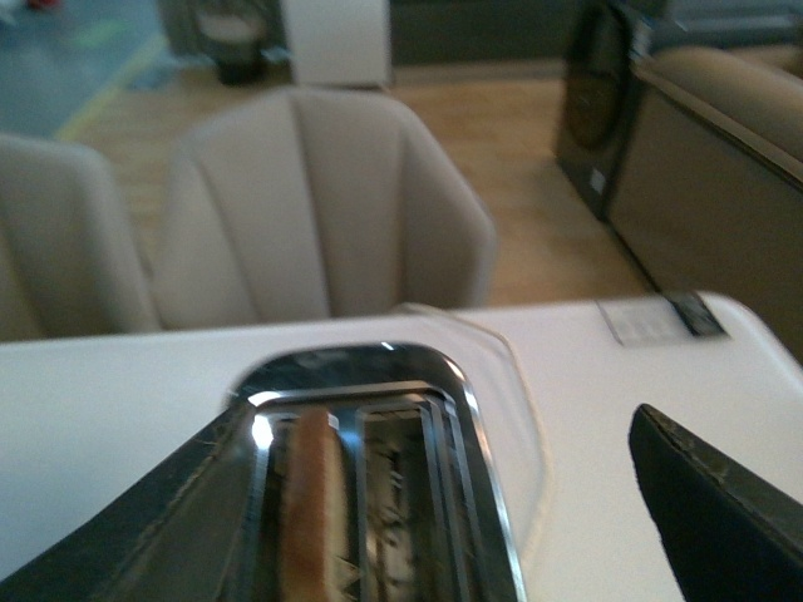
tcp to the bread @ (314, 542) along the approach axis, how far 55 millimeters along the approach axis.
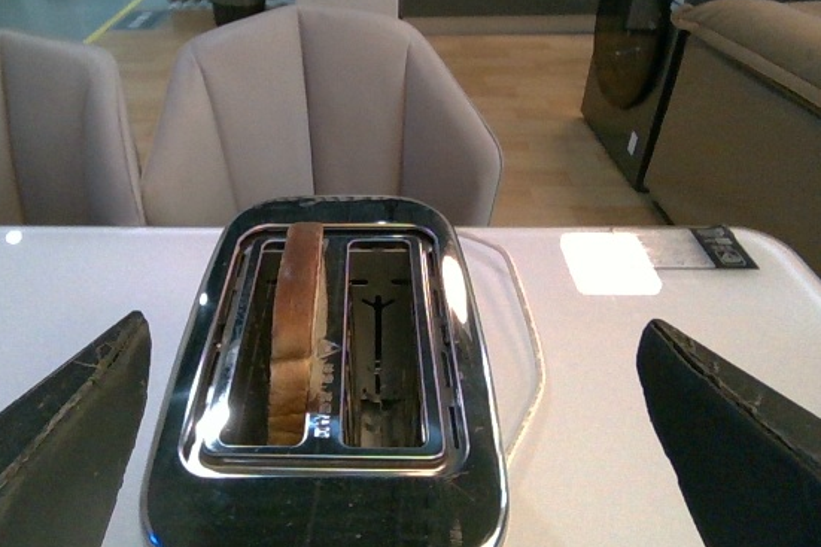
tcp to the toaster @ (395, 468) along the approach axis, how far 76 millimeters along the approach axis.
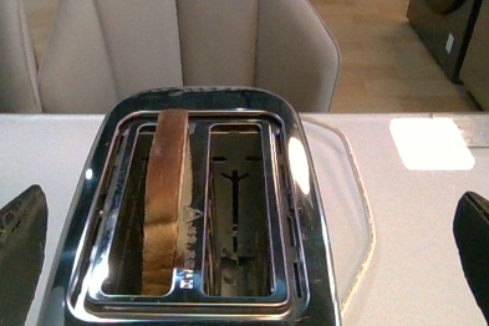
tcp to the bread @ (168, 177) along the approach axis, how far 135 millimeters along the approach axis.
